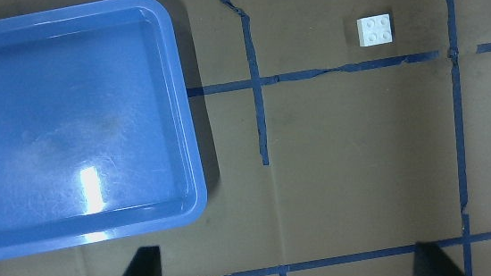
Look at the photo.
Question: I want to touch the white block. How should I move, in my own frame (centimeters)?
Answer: 12.1 cm to the right / 10.6 cm up / 31.8 cm forward

